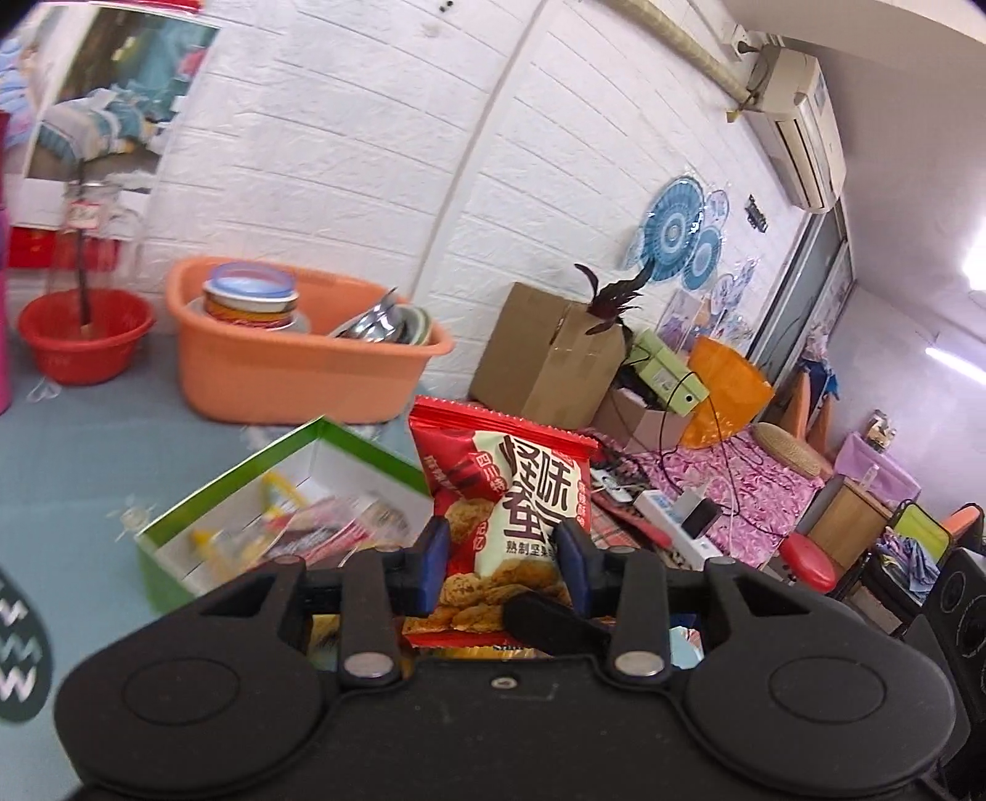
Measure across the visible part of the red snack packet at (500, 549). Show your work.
Real size ≈ 7.9 cm
Edge pixels: (498, 643), (503, 414)
Size in the image = √((503 − 498)² + (643 − 414)²) = 229 px
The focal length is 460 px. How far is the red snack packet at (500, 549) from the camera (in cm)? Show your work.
Depth = focal length × real size ÷ size in the image = 460 × 7.9 ÷ 229 = 15.9 cm
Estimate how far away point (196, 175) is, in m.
0.41
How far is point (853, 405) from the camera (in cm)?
272.4
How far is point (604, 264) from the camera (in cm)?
99.6
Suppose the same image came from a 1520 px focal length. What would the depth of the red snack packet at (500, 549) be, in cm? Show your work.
Depth = focal length × real size ÷ size in the image = 1520 × 7.9 ÷ 229 = 52.4 cm
